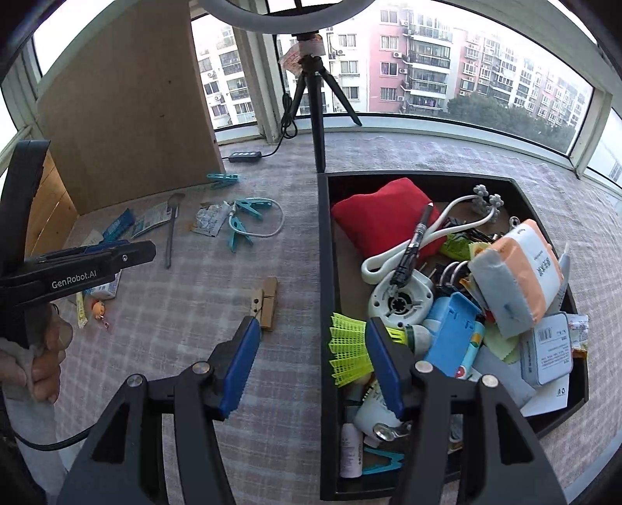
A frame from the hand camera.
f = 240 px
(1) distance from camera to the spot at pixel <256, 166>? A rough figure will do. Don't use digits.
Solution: forty centimetres
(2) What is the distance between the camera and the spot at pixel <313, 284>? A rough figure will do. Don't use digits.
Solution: twenty-seven centimetres
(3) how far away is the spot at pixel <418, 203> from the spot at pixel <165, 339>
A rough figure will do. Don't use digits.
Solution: thirty-five centimetres
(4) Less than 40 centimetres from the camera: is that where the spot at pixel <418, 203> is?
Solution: yep
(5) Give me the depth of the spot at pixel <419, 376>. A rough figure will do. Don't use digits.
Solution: seven centimetres
